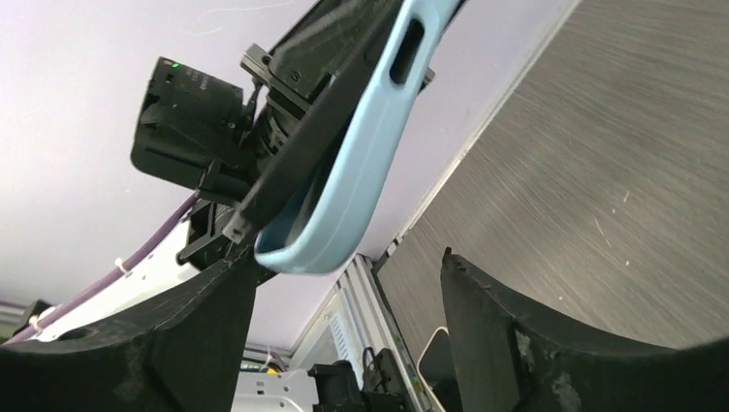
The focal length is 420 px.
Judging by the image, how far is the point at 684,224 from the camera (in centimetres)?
36.3

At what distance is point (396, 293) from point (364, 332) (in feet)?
0.307

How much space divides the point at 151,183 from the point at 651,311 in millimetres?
630

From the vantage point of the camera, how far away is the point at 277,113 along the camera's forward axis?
0.232 meters

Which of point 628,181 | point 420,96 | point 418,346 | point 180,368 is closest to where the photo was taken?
point 180,368

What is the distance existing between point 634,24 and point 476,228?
0.958 ft

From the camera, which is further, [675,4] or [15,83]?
[15,83]

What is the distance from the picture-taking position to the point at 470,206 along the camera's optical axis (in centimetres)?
59.0

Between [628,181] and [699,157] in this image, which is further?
[628,181]

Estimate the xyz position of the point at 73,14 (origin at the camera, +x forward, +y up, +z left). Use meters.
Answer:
(0.480, 0.224, 0.340)

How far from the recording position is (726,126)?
0.362m

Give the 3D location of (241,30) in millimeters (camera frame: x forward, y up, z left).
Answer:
(537, 226, 158)

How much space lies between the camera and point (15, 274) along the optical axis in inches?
25.03

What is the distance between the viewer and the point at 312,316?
848 millimetres

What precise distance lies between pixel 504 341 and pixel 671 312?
352 mm

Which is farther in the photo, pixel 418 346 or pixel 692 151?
pixel 418 346

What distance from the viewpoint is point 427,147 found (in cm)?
71.1

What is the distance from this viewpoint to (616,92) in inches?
18.10

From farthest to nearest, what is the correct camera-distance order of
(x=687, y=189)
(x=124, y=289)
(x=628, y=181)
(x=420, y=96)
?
1. (x=420, y=96)
2. (x=628, y=181)
3. (x=687, y=189)
4. (x=124, y=289)

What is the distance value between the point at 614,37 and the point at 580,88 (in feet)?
0.212

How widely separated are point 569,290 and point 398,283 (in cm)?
28.6

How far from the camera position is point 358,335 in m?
0.701

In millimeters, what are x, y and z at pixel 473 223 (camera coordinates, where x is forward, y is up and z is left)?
(575, -24, -148)
